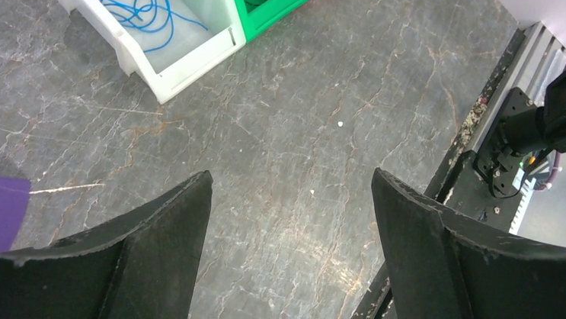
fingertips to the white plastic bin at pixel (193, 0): 298mm
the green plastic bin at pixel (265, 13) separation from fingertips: 286mm
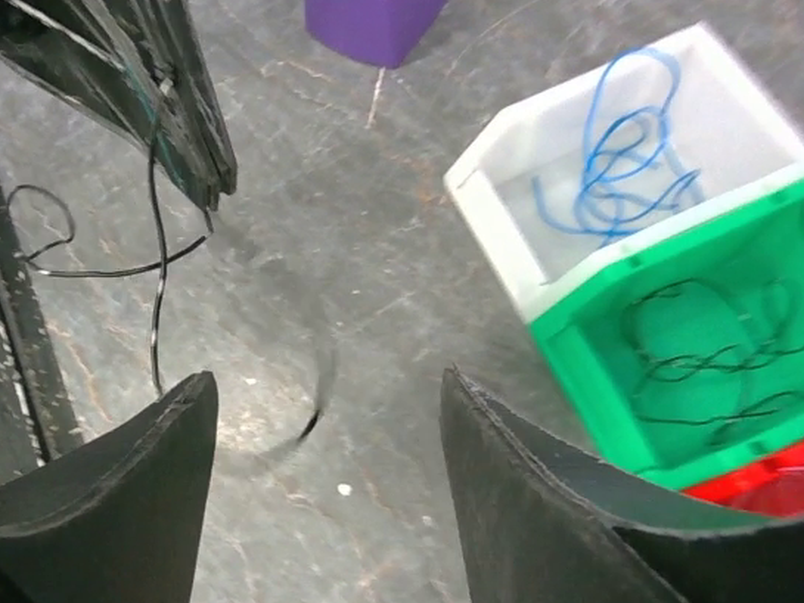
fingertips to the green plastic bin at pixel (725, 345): 357mm
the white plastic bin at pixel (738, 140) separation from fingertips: 379mm
